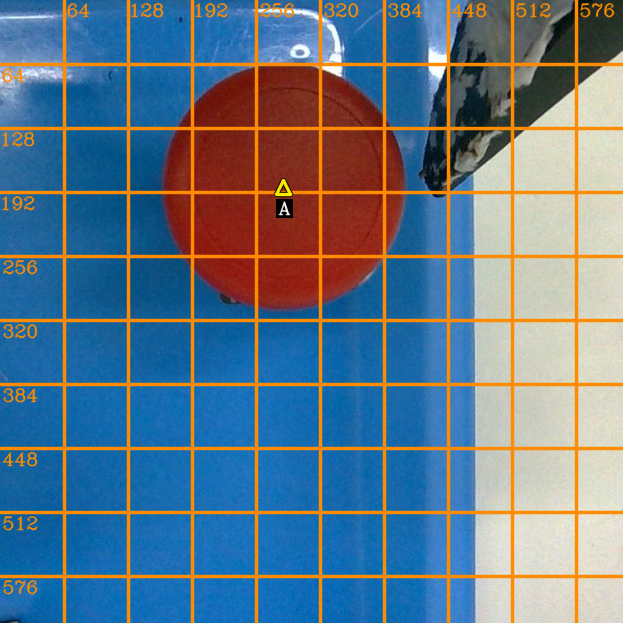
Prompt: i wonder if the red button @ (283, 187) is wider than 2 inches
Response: no

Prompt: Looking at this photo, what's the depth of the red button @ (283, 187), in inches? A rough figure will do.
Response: 3 inches

